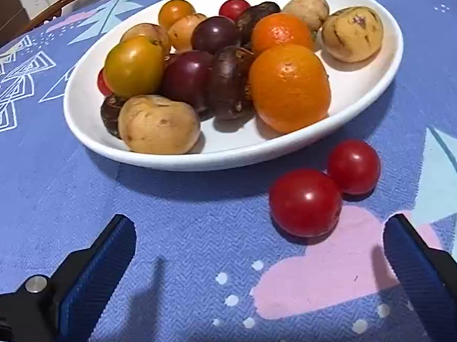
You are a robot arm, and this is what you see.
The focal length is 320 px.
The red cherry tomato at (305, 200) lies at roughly 12.9 centimetres from the camera.
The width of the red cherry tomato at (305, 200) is 3.2 centimetres.
